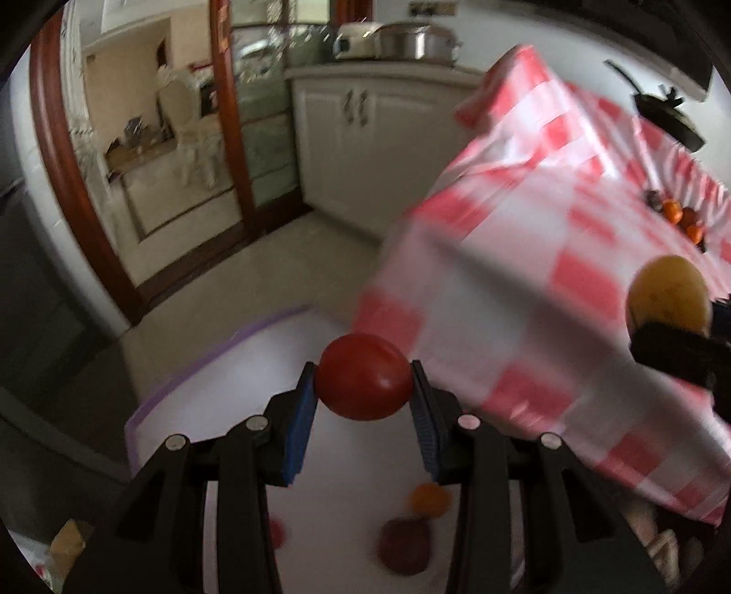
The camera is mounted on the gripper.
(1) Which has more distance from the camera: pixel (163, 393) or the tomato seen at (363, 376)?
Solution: pixel (163, 393)
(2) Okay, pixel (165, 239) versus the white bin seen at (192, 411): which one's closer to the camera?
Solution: the white bin seen at (192, 411)
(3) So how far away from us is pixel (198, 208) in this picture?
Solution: roughly 1.63 m
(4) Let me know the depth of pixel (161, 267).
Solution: roughly 1.21 m
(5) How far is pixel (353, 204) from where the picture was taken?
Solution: roughly 1.17 m
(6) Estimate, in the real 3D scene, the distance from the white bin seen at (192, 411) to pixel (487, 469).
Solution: roughly 0.29 m
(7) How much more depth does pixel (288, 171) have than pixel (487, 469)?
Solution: roughly 1.33 m
